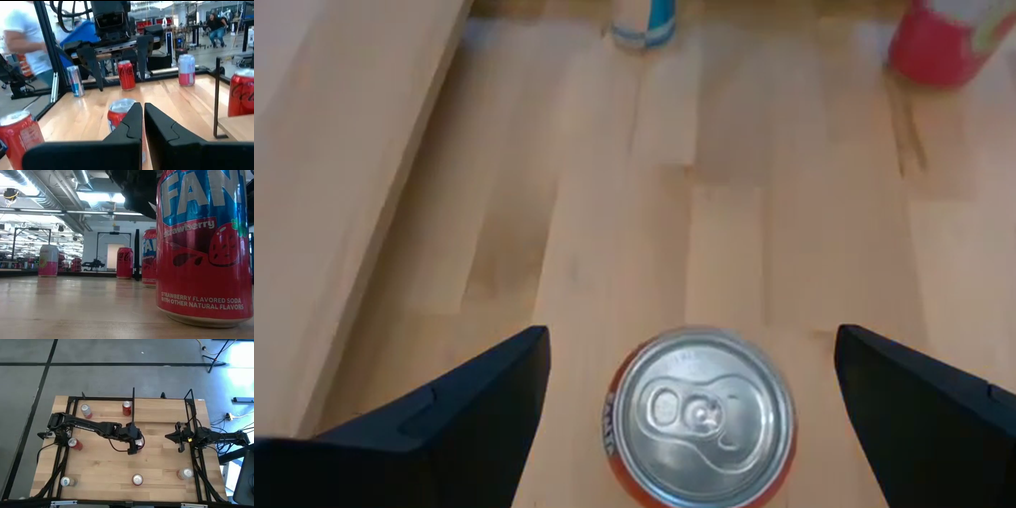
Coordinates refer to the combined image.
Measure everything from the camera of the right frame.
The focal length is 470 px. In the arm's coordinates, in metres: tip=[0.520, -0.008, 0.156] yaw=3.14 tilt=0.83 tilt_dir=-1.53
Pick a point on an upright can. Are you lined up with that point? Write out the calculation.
Upright can: at (699, 422)
Where the gripper would land if it went straight down: (681, 385)
Offset right in the image ≈ 0.005 m
Offset up in the image ≈ -0.011 m
Image right, in the arm's axes = (cos(yaw), sin(yaw)) = (cos(3.14), sin(3.14)) = (-1.000, 0.002)
Image up, in the arm's axes = (-sin(yaw), cos(yaw)) = (-0.002, -1.000)
Move = offset right × image right + offset up × image up = 0.005 × (-1.000, 0.002) + (-0.011) × (-0.002, -1.000) = (-0.005, 0.011) m
Target = tip + move = (0.520, -0.008) + (-0.005, 0.011) = (0.515, 0.003) m
Distance to move = √((-0.005)² + 0.011²) = 0.012 m
Lined up (within 0.02 m)? 0.012 < 0.02, so yes
